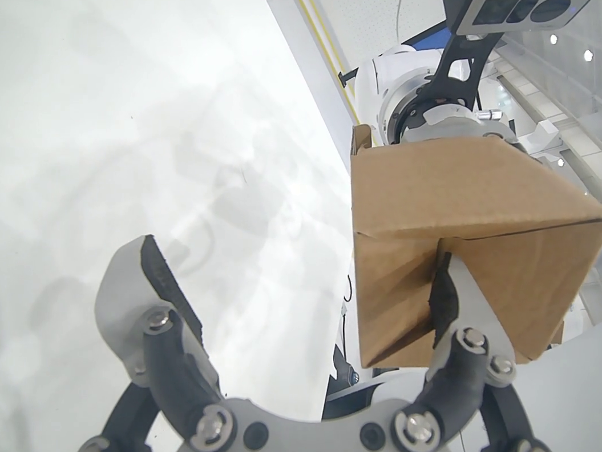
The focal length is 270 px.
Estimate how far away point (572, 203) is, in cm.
8.5
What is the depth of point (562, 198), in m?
0.088
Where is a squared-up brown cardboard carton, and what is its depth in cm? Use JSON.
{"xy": [528, 233], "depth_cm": 8.7}
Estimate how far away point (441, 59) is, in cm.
19.0
